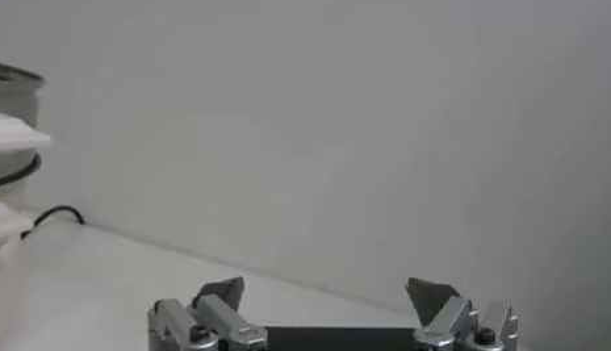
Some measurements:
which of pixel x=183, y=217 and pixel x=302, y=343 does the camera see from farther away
pixel x=183, y=217

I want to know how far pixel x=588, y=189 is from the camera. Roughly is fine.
roughly 508 millimetres

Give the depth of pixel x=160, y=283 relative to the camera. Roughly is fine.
roughly 514 millimetres

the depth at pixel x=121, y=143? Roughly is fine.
roughly 601 millimetres

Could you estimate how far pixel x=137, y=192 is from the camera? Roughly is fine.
roughly 608 millimetres

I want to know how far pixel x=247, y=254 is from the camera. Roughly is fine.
roughly 593 millimetres

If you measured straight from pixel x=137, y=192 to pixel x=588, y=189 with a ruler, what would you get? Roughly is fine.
roughly 584 millimetres

